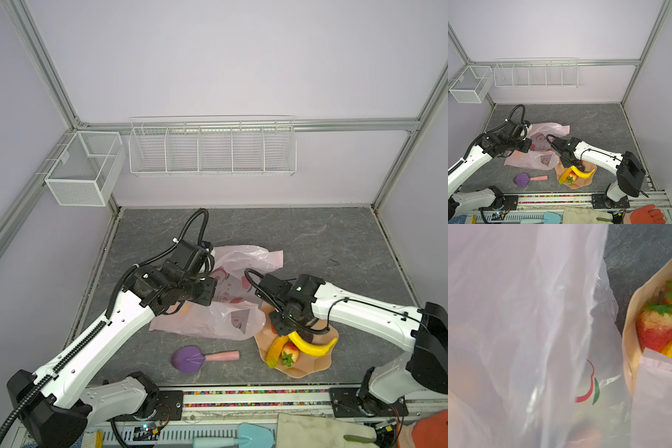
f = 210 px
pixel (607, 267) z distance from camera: 0.34 m
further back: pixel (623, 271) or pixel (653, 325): pixel (623, 271)
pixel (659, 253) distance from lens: 0.37 m
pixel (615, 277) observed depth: 0.35 m
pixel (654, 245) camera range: 0.37 m
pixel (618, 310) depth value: 0.34 m
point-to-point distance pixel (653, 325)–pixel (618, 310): 0.06 m
